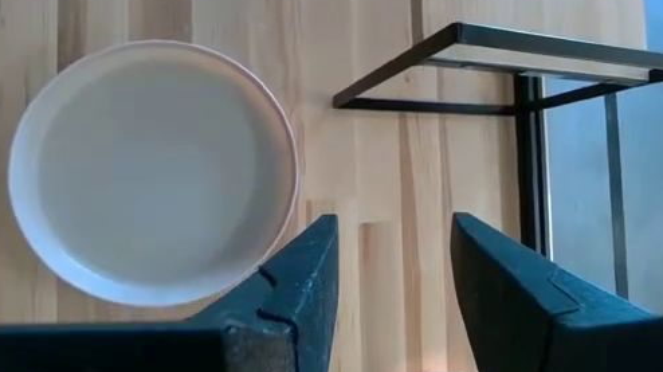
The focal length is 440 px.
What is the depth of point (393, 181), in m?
0.399
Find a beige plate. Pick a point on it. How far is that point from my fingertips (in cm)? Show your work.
Where the fingertips would meet: at (399, 232), depth ~ 10.9 cm
Beige plate: at (155, 171), depth ~ 31.9 cm
Ahead = object depth - fingertip depth = 31.9 - 10.9 = 21.0 cm
Right of the fingertips ~ -15.9 cm
Down from the fingertips ~ -0.9 cm
Straight-line distance = sqrt(ahead**2 + right**2 + down**2) = sqrt(21.0**2 + (-15.9)**2 + (-0.9)**2) = 26.4 cm
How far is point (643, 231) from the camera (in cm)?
176.4
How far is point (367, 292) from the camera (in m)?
0.383
